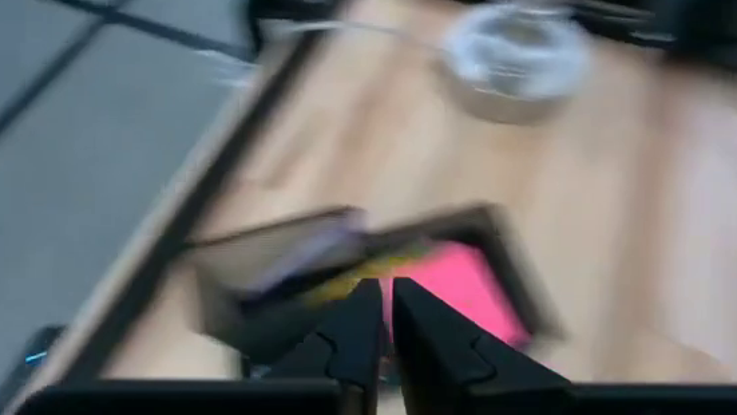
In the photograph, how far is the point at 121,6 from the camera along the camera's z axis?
1.724m

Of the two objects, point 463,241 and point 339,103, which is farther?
point 339,103

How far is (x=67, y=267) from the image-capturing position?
3.944 ft

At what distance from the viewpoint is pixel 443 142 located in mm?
402

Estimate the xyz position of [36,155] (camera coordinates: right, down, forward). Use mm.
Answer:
(-1101, -171, 1382)

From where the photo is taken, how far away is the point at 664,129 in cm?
40.6

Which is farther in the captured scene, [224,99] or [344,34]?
[224,99]

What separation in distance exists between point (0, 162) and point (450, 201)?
1633 mm

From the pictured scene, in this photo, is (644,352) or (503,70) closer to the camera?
(644,352)

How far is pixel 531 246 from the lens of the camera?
0.353 meters

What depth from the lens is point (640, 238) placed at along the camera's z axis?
0.355 metres

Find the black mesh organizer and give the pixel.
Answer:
(280,268)

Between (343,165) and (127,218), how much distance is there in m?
1.135

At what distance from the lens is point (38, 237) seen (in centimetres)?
124.5

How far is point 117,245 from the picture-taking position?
4.054ft

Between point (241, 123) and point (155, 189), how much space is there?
42.19 inches

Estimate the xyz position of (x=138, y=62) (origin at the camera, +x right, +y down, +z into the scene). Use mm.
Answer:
(-851, -535, 1573)

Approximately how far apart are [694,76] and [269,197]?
1.386 feet
